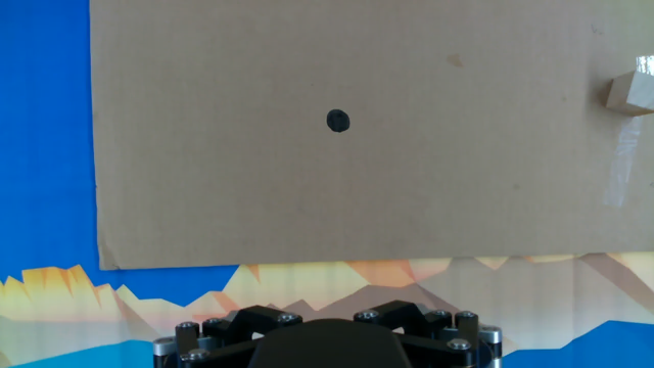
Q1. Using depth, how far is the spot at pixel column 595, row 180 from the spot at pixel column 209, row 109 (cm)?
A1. Roughly 37.5 centimeters.

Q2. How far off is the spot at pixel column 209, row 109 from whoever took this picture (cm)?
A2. Roughly 44.1 centimeters.

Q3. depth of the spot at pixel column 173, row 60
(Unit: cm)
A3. Roughly 44.0 centimeters.

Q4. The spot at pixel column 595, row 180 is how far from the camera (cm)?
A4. Roughly 44.5 centimeters.

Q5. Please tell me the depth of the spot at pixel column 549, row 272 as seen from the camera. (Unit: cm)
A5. Roughly 45.1 centimeters.

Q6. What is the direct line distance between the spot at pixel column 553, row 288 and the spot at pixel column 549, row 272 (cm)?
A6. Roughly 1.7 centimeters.

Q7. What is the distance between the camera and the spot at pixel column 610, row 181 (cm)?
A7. Roughly 44.5 centimeters.

